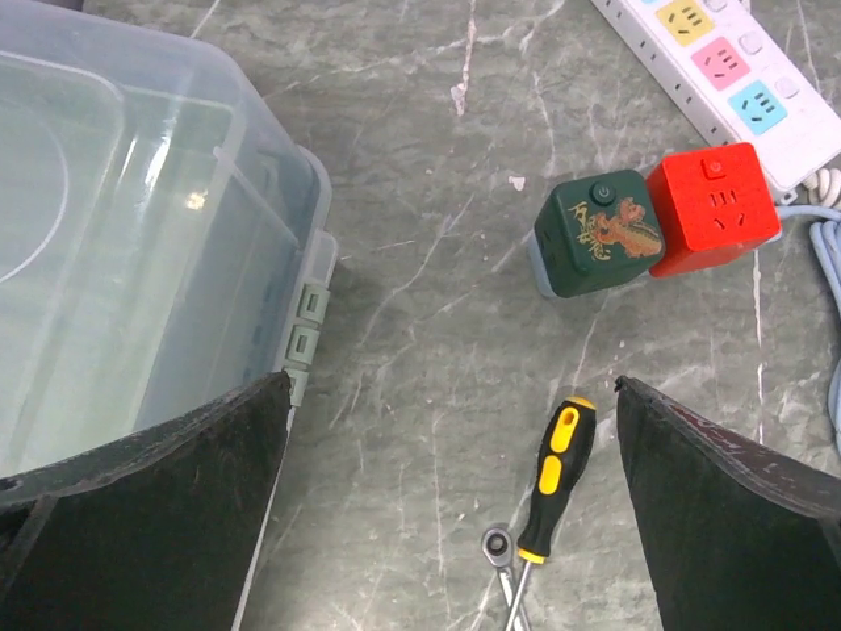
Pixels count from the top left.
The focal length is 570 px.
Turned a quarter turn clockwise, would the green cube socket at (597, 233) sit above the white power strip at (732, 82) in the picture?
Yes.

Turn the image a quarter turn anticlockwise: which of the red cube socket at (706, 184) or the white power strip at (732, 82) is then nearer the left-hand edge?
The white power strip.

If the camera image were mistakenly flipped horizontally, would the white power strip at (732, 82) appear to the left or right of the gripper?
Left.

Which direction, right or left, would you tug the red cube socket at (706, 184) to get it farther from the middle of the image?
Right.

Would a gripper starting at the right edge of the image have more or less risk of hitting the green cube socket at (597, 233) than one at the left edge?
More.

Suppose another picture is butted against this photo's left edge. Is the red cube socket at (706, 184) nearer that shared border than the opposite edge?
No.

